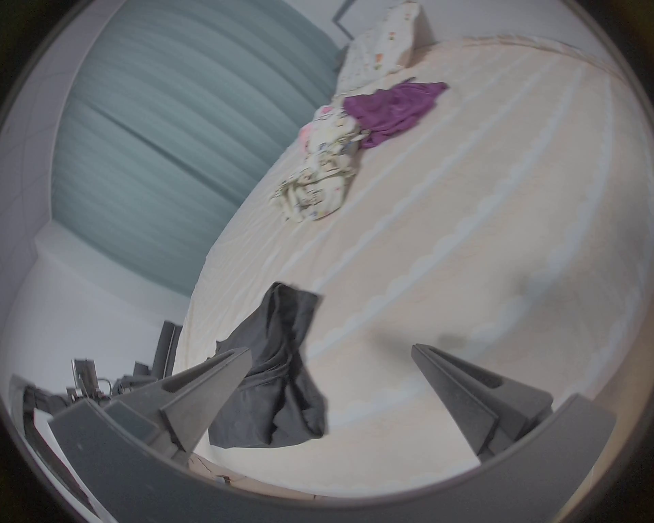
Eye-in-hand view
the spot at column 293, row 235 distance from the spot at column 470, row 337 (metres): 0.317
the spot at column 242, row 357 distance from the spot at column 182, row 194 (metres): 1.898
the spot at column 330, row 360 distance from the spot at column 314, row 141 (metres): 0.413
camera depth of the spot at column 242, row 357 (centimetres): 8.1
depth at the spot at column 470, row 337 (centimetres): 9.8
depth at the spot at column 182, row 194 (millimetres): 1297
